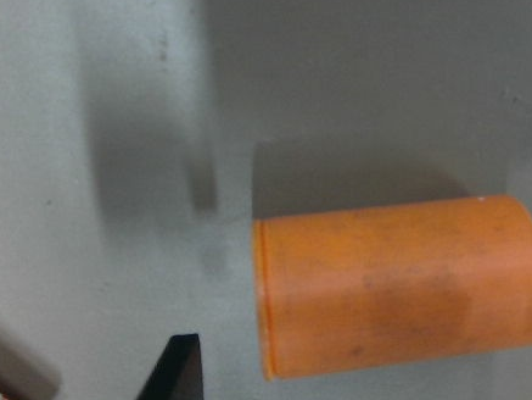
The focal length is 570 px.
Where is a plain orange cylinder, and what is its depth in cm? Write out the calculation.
Position in the image: (444, 278)
Edges: (394, 206), (411, 360)
Size in pixels = √((411 − 394)² + (360 − 206)²) = 155 px
Actual size ≈ 4.6 cm
Distance from the camera = focal length × actual size ÷ size in pixels = 570 × 4.6 ÷ 155 = 16.9 cm
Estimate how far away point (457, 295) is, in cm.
16.5
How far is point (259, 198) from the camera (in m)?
0.185
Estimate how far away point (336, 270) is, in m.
0.163
